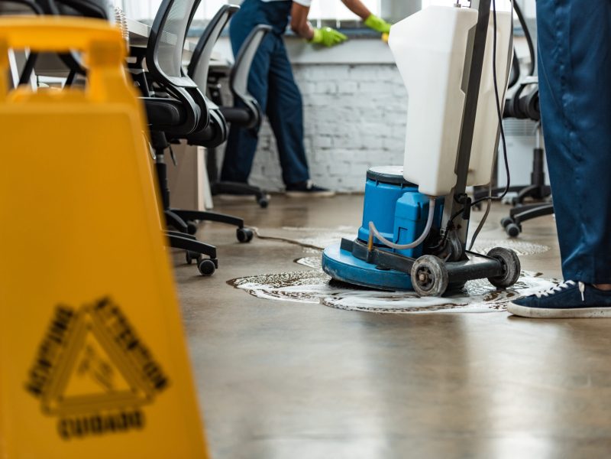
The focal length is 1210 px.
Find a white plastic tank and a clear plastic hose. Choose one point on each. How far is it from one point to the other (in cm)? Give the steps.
White plastic tank: pixel (444, 95), depth ≈ 348.8 cm
Clear plastic hose: pixel (404, 245), depth ≈ 359.2 cm
Difference across the image ≈ 44.9 cm
Depth difference = 359.2 - 348.8 = 10.4 cm
Distance = √(difference across the image² + depth difference²) = √(44.9² + 10.4²) = 46.1 cm
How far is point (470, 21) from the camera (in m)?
3.462
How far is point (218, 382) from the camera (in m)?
2.961
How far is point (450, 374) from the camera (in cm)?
299.7
